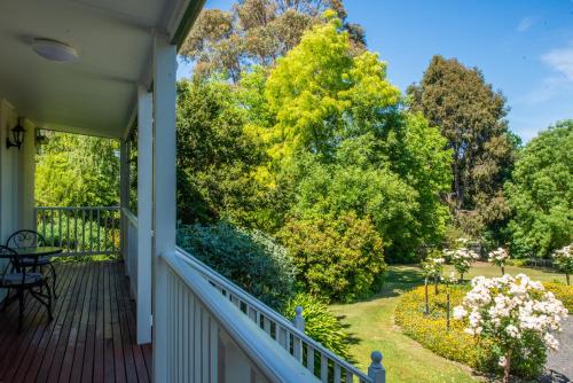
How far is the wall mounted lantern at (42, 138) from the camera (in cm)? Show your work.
Endpoints: (39, 128), (39, 145)
True size ≈ 28.6 cm
Size in the image = 145 − 128 = 17 px
Focal length ≈ 380 px
Distance from the camera = focal length × true size / size in the image = 380 × 28.6 / 17 = 639.3 cm
